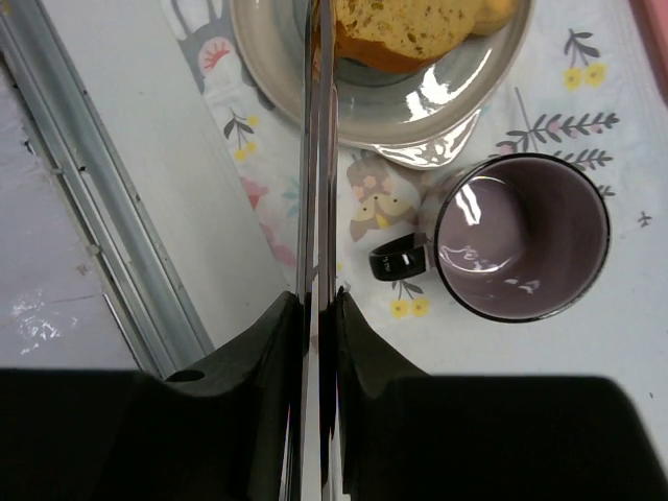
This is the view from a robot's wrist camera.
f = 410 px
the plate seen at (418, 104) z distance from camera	10.6 inches
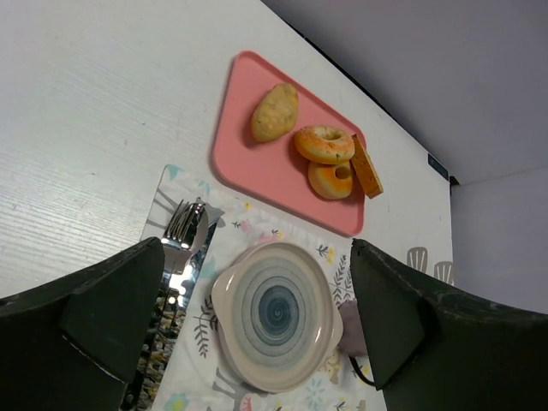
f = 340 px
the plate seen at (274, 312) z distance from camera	17.2 inches
